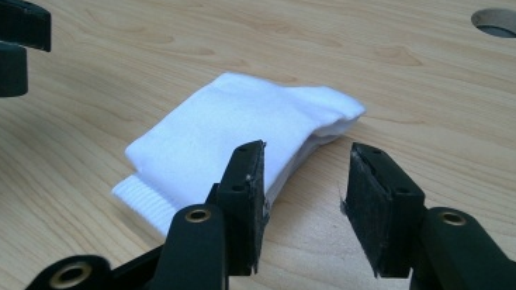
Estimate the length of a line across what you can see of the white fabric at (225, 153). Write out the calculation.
True size: about 11.3 cm
Edge pixels: (146, 217), (308, 87)
Apparent size = sqrt((308 - 146)^2 + (217 - 87)^2) = 208 px
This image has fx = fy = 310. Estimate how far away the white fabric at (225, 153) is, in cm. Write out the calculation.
Depth = focal length * true size / apparent size = 310 * 11.3 / 208 = 16.8 cm
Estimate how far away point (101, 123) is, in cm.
22.6
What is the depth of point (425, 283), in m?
0.065
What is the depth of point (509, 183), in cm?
17.0
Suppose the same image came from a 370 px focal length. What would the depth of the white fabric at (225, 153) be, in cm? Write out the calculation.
Depth = focal length * true size / apparent size = 370 * 11.3 / 208 = 20.1 cm
